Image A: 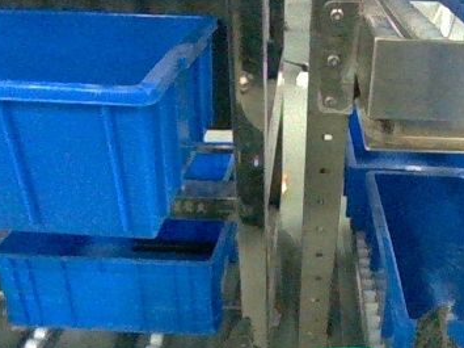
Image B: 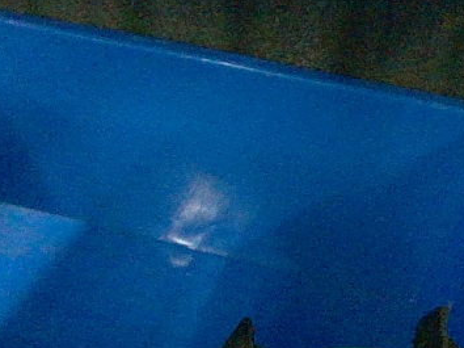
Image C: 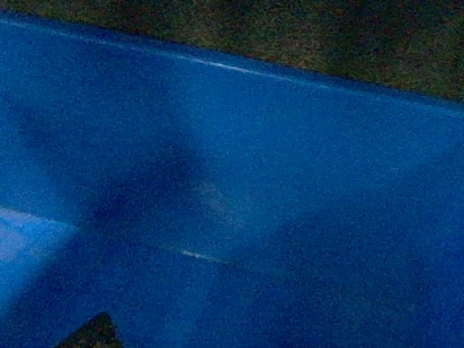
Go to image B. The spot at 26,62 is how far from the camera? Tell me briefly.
Roughly 377 mm from the viewpoint.
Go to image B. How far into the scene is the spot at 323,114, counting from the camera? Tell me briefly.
322 mm or so.
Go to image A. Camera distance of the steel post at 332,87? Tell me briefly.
Roughly 582 mm from the viewpoint.
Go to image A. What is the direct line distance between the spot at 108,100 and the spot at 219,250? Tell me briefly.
486 mm or so.
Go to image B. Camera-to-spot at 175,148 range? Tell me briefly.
Estimated at 375 mm.
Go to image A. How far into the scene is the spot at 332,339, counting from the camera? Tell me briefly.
Somewhere near 888 mm.
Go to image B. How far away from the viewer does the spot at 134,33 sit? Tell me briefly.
It's 357 mm away.
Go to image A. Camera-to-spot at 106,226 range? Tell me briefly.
Approximately 543 mm.
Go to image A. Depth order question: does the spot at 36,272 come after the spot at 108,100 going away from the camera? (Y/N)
Y
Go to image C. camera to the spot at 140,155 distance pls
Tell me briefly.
371 mm.
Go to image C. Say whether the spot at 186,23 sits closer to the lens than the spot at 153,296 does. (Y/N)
Y
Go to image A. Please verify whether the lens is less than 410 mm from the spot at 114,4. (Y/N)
N
